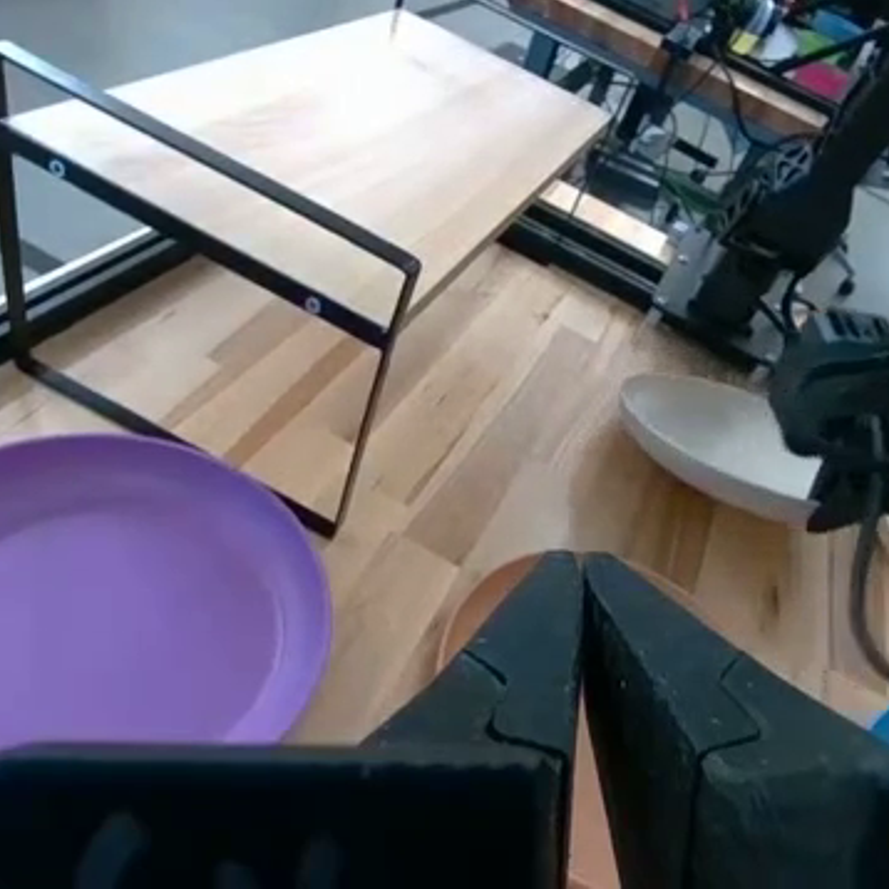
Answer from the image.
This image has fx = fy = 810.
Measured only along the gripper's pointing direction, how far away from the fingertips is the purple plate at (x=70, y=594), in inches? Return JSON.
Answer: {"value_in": 8.5}
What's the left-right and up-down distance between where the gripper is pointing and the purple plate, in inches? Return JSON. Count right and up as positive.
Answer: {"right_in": -8.2, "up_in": -5.0}
